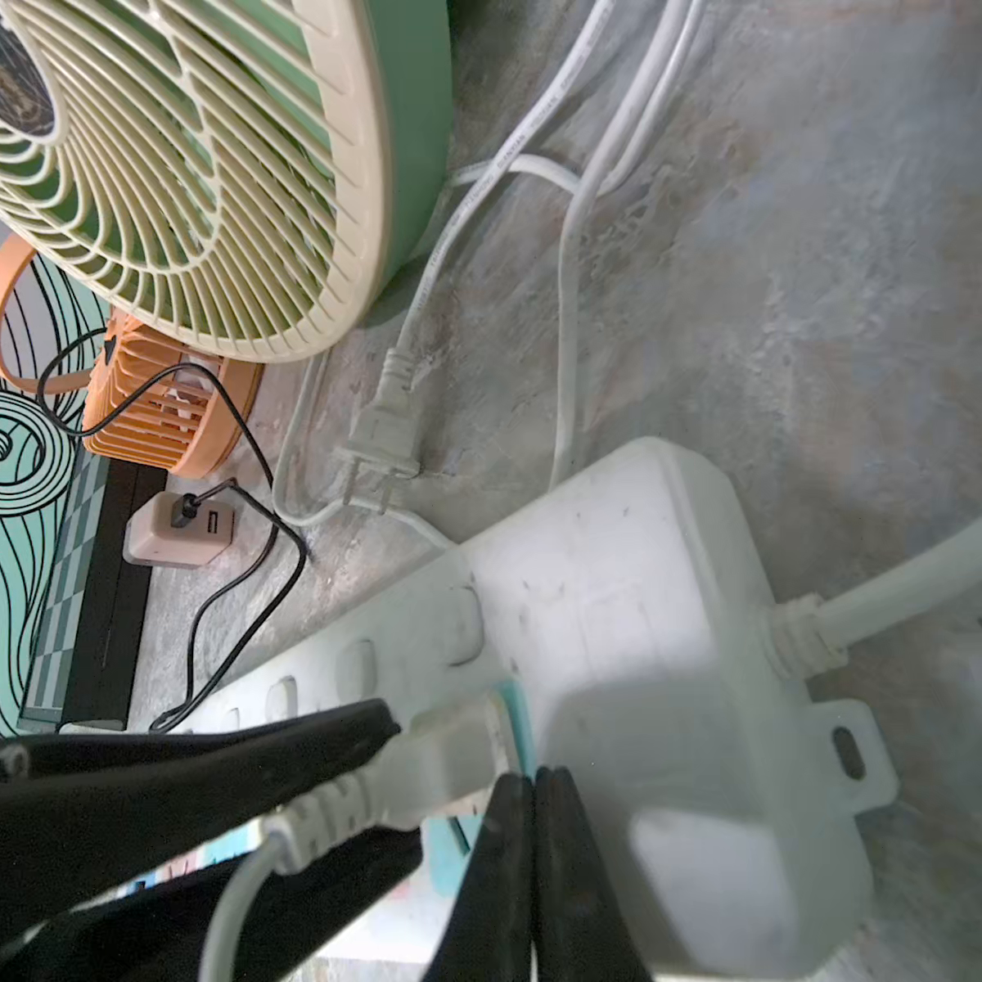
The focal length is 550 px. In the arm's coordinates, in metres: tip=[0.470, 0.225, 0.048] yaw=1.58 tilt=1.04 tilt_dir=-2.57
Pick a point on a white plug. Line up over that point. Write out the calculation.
White plug: pixel (439, 761)
Spot straight below the gripper: (528, 798)
Gap right in the image ≈ -0.021 m
Gap up in the image ≈ 0.004 m
Image right, in the arm's axes = (cos(yaw), sin(yaw)) = (cos(1.58), sin(1.58)) = (-0.009, 1.000)
Image up, in the arm's axes = (-sin(yaw), cos(yaw)) = (-1.000, -0.009)
Move = gap right * image right + gap up * image up = -0.021 * (-0.009, 1.000) + 0.004 * (-1.000, -0.009) = (-0.004, -0.021) m
Goal = tip + move = (0.470, 0.225) + (-0.004, -0.021) = (0.466, 0.204) m
Distance to move = sqrt((-0.004)^2 + (-0.021)^2) = 0.021 m
Lined up before moving (within 0.02 m)? 0.021 >= 0.02, so no
